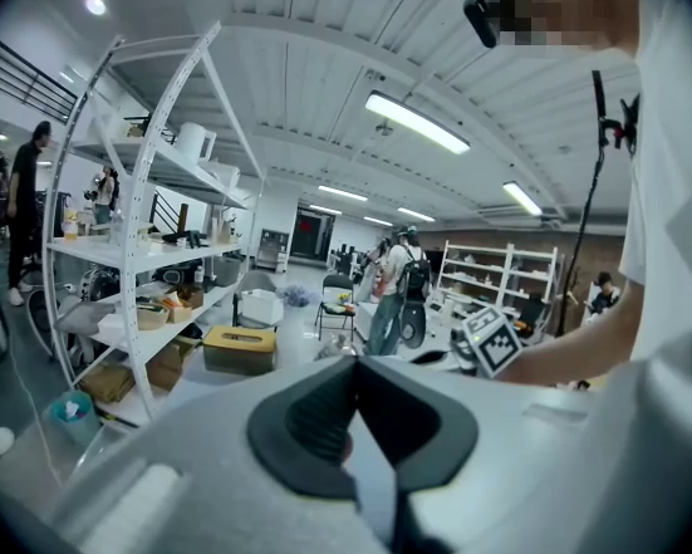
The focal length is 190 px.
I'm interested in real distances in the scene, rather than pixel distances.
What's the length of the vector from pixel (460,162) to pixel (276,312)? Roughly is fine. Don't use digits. three hundred twenty-six centimetres
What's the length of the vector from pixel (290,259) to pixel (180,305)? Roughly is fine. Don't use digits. three hundred ninety-eight centimetres
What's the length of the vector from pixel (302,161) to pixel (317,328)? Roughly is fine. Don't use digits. three hundred forty centimetres
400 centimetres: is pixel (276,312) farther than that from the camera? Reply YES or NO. NO
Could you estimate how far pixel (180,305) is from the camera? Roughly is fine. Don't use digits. eighty-four centimetres
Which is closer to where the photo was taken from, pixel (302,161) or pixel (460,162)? pixel (460,162)
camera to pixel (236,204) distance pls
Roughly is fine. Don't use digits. one hundred fifty-eight centimetres
